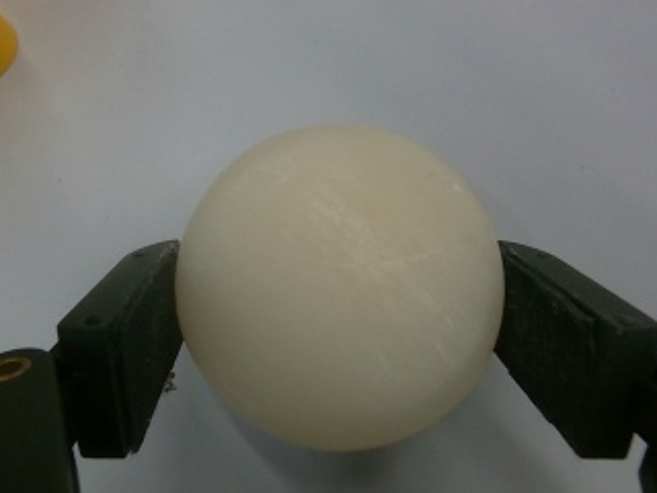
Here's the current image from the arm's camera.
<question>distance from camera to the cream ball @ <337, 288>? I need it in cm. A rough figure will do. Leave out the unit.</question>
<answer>8</answer>
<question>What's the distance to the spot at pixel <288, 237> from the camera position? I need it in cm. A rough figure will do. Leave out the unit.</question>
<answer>8</answer>
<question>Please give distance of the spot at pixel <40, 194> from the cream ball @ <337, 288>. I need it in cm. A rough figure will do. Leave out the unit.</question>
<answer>10</answer>
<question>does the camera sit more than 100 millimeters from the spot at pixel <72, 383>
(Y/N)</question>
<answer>N.</answer>
